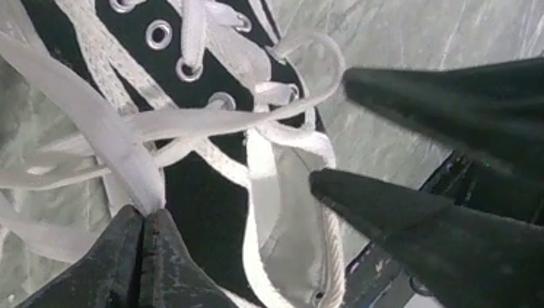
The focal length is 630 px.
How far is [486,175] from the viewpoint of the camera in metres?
0.548

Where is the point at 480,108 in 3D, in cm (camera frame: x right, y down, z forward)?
(5.3, -1.2, 17.2)

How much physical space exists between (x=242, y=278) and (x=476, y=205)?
1.204 ft

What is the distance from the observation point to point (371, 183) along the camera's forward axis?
20.2 centimetres

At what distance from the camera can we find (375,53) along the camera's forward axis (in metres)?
0.385

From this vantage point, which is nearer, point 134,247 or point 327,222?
point 134,247

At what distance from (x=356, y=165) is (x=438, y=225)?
234 millimetres

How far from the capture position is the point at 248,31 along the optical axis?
0.669ft

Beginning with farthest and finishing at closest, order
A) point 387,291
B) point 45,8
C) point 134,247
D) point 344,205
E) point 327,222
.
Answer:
point 387,291 > point 327,222 > point 344,205 > point 45,8 > point 134,247

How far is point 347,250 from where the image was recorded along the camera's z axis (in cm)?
46.4

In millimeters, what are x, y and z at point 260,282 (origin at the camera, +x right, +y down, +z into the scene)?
(-5, 45, 227)

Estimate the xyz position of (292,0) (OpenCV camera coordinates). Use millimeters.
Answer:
(9, -73, 306)

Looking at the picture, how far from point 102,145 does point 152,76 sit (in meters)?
0.054

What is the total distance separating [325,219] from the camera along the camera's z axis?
0.241 meters

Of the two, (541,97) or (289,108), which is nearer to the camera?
(541,97)

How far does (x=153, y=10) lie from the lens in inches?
6.98

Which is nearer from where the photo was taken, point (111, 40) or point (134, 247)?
point (134, 247)

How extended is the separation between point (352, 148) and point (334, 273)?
0.171m

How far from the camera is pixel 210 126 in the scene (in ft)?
0.609

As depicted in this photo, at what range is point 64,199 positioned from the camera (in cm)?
24.5

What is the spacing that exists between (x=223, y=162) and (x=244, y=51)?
1.40 inches

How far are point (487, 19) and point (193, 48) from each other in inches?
14.06

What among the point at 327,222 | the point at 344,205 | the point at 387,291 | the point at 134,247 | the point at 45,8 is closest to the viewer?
the point at 134,247
